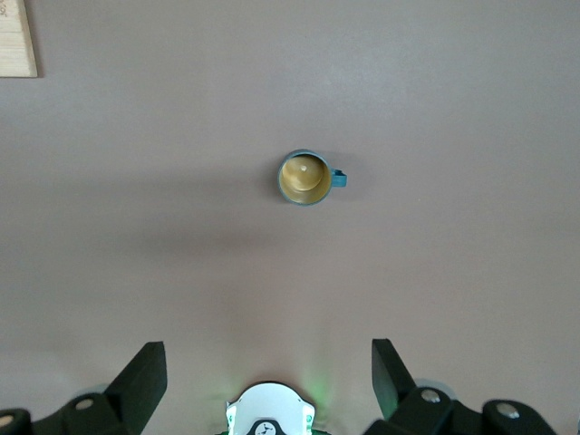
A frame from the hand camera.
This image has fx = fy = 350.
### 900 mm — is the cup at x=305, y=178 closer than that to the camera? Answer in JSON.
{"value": true}

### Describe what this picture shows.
A blue mug with a yellowish-tan inside sits on a plain grey surface, with black gripper fingers and a white rounded device at the bottom edge and the corner of a pale wooden piece at the top left.

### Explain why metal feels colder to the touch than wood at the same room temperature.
Metal conducts heat away from your skin faster than wood does.

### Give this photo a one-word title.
Mug

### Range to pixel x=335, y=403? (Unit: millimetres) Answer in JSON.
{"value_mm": 751}

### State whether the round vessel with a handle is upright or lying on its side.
It is standing upright.

